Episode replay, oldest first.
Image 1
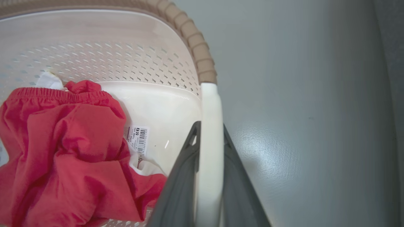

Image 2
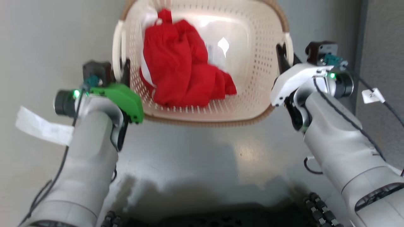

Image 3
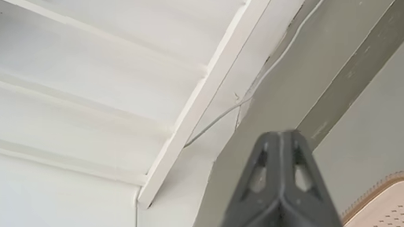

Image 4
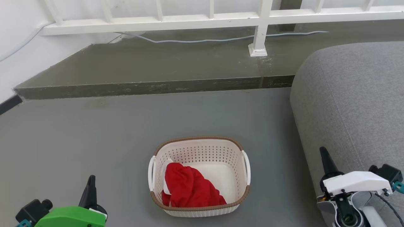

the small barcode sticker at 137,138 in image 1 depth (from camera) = 0.220m
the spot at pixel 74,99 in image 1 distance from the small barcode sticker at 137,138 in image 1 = 0.092m
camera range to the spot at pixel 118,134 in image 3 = 1.117m
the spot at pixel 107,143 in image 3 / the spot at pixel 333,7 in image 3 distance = 0.689m
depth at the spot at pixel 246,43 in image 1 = 0.224m
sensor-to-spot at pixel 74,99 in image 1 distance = 0.189m
